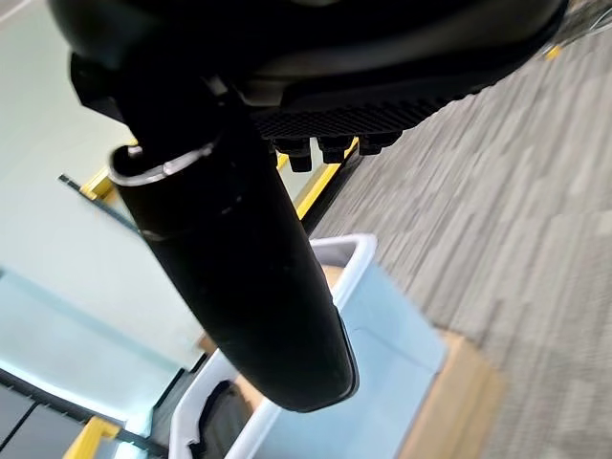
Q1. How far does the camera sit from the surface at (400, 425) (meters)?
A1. It's 0.484 m away.

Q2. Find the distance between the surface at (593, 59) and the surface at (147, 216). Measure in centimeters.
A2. Just about 154.2 cm.

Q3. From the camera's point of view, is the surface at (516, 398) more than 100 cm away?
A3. No

